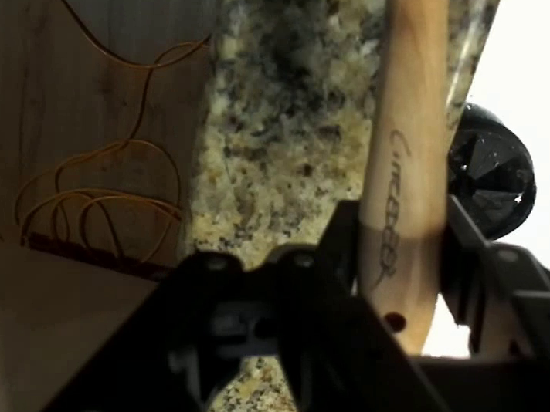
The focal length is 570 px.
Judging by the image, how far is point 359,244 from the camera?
0.151 meters

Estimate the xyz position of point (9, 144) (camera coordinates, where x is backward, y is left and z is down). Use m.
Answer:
(-1.192, 0.551, -0.129)

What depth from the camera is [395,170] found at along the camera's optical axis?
0.145 meters

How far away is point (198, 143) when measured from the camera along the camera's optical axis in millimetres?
222

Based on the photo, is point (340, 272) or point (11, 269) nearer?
point (340, 272)

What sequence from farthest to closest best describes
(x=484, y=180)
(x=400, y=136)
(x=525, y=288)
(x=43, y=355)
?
1. (x=43, y=355)
2. (x=484, y=180)
3. (x=400, y=136)
4. (x=525, y=288)

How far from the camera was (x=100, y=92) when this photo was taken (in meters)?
1.116

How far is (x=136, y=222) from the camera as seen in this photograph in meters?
1.217

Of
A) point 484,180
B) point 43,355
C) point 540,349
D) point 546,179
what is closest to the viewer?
point 540,349

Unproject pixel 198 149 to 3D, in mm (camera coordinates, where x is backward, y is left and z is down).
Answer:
(-222, 30, -22)

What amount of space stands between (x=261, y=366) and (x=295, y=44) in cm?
11.9

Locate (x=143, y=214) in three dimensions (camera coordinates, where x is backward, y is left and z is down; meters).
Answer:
(-1.206, 0.277, 0.016)

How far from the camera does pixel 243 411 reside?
26.8cm

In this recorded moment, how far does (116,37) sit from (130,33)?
1.15 inches

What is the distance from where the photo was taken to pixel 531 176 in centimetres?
33.3

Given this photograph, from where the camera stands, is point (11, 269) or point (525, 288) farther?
point (11, 269)

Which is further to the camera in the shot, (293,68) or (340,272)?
(293,68)

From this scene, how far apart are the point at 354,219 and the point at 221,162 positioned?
8.0cm

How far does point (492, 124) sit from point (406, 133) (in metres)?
0.213

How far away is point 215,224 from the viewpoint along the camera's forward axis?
231mm

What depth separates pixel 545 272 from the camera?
0.125 meters

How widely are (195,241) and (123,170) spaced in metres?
0.981

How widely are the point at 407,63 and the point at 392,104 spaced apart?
0.43 inches
